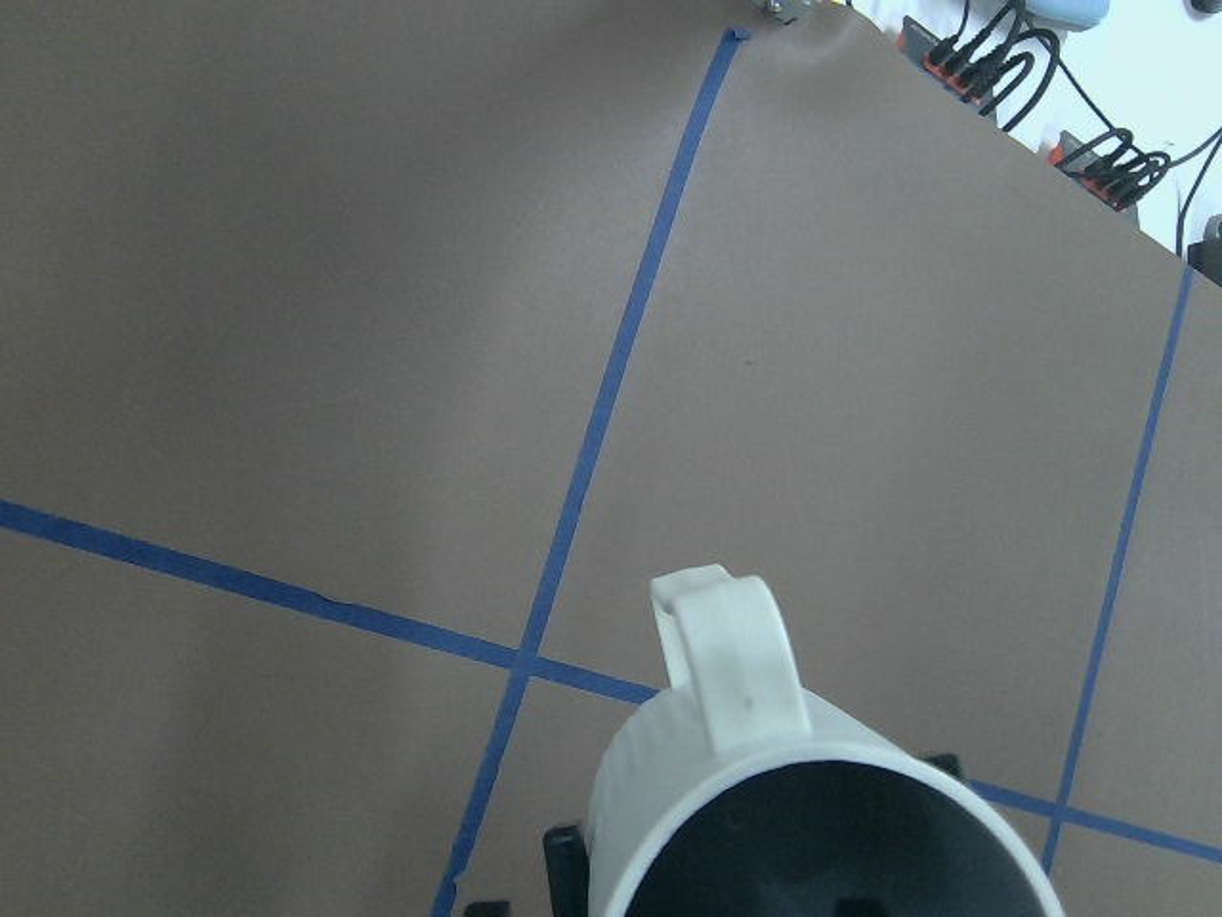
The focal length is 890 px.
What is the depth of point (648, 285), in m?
0.458
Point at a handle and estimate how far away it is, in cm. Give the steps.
Position in the image: (722, 635)
Edges: (708, 566), (749, 743)
Size in pixels = sqrt((749 - 708)**2 + (743 - 566)**2) = 182 px
Physical size ~ 3.8 cm
Distance = focal length * physical size / size in pixels = 890 * 3.8 / 182 = 18.6 cm
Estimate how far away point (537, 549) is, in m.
0.431
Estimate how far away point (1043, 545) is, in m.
0.577
